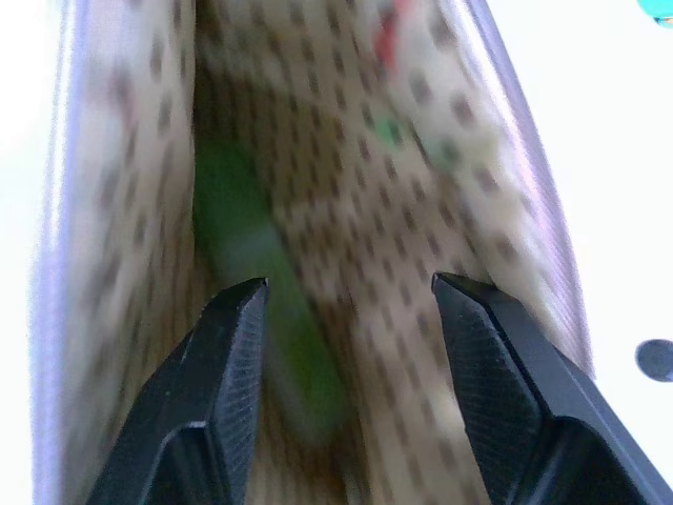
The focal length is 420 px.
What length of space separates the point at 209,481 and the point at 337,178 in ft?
0.357

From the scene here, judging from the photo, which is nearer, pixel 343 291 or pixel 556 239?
pixel 556 239

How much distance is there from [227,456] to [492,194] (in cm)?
6.4

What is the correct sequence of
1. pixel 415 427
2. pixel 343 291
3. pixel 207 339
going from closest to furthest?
pixel 207 339, pixel 415 427, pixel 343 291

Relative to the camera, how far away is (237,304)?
0.260 ft

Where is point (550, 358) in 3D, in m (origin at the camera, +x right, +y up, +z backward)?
(0.035, -0.017, -0.066)

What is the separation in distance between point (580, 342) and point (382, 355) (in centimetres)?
7.4

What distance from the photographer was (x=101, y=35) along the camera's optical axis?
6.2 cm

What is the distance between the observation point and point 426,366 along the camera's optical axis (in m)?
0.115

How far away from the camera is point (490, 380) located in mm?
72

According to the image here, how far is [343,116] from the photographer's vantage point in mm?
130

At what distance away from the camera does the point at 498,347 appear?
69mm

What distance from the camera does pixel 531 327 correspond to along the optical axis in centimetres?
7.1

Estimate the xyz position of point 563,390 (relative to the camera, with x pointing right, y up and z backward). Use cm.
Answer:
(3.4, -2.1, -6.1)

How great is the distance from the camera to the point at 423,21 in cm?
7.2

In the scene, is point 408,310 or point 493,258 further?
point 408,310

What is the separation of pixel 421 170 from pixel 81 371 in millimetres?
83

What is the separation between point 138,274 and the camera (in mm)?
81

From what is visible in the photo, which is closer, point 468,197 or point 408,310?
point 468,197

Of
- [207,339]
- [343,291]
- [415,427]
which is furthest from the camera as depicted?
[343,291]

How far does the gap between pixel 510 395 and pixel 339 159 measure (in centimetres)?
10.0

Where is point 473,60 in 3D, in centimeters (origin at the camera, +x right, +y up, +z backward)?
(2.4, 3.2, -6.9)
